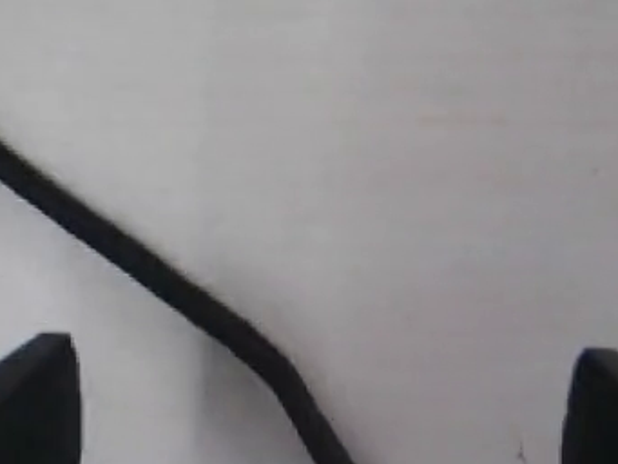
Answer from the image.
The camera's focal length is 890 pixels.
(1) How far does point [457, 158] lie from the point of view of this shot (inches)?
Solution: Approx. 7.1 inches
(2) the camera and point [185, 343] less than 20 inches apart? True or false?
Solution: True
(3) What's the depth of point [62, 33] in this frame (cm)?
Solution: Approx. 17.7 centimetres
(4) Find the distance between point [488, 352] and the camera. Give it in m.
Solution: Approx. 0.180 metres
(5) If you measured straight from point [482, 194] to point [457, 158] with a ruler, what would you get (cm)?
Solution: Approx. 0.9 centimetres
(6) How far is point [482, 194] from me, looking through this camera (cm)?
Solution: Approx. 18.0 centimetres
